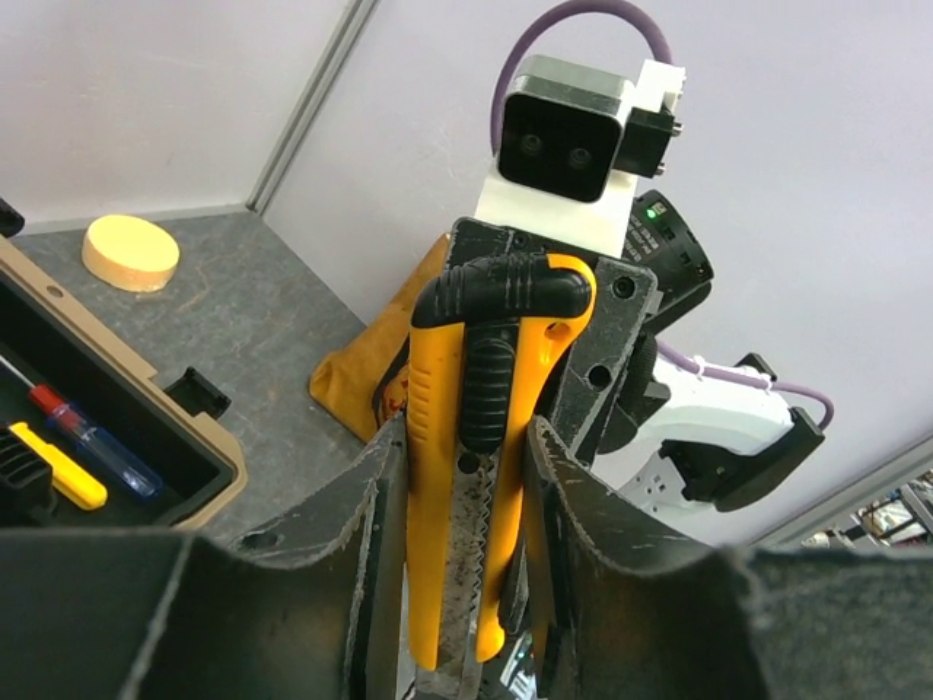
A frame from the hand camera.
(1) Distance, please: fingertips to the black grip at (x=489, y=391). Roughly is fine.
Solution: 1 in
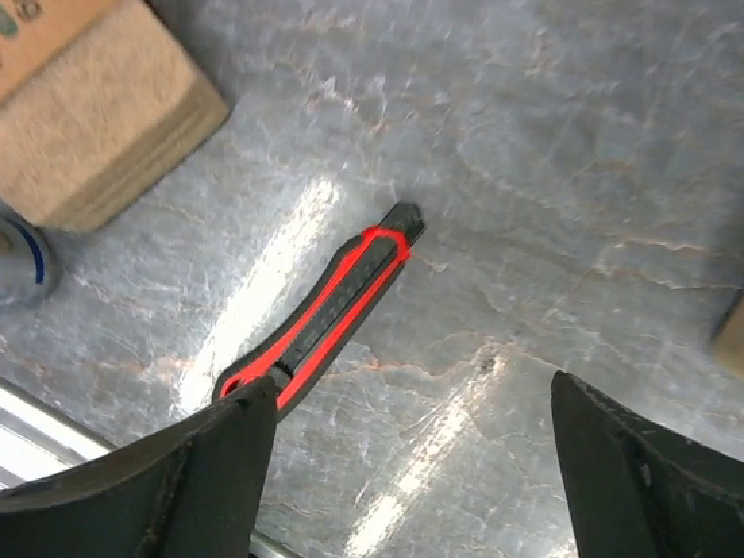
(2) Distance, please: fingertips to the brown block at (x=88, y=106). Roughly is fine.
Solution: 7 in
